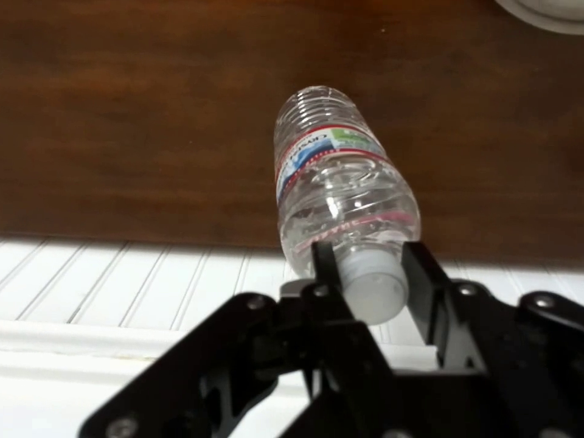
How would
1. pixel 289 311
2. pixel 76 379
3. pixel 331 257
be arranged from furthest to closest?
pixel 76 379
pixel 331 257
pixel 289 311

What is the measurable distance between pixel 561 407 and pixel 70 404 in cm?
32.4

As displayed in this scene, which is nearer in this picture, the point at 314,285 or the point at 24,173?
the point at 314,285

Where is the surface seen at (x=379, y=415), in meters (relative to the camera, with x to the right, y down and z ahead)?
(0.014, 0.032, 0.073)

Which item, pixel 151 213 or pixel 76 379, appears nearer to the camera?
pixel 76 379

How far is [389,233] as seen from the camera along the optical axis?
17.8 centimetres

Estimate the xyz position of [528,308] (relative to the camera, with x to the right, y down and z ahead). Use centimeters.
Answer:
(6.3, 2.4, 12.0)

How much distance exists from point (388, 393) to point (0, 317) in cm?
40.1

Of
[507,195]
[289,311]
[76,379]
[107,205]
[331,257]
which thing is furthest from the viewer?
[107,205]

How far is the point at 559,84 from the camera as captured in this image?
349 mm

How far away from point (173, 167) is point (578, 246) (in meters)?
0.38

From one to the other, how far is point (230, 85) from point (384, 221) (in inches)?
9.13

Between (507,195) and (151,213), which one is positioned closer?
(507,195)

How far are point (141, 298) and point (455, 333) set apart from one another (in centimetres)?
33.4

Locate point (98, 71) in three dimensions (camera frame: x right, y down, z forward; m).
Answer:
(-0.159, -0.122, 0.367)

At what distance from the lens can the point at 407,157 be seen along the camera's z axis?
385 mm

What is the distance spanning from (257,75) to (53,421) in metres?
0.29

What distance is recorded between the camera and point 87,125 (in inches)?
15.40

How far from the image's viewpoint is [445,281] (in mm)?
136

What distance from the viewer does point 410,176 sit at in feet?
1.29

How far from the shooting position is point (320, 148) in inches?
8.55

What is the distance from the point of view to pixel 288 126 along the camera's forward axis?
0.902 ft

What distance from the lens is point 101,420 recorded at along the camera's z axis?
0.08 m
